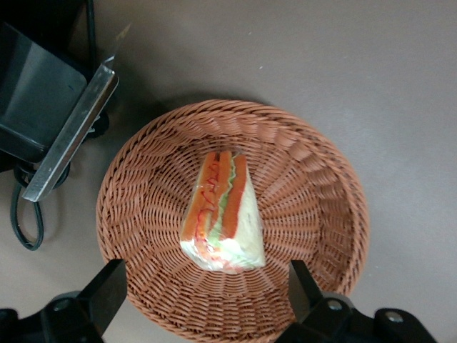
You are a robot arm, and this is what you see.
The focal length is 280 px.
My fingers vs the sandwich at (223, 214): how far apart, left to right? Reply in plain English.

0.7 cm to the right or so.

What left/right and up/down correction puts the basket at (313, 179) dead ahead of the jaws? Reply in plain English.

Shift it 10.6 cm to the right and 2.3 cm up.

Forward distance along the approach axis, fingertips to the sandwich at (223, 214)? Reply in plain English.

Around 6.4 cm forward.

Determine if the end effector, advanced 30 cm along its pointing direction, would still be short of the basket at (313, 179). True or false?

false

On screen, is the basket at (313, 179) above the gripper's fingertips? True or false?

True.

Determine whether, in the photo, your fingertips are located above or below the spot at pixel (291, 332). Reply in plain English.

The fingertips appear above the spot at pixel (291, 332) in the photo.

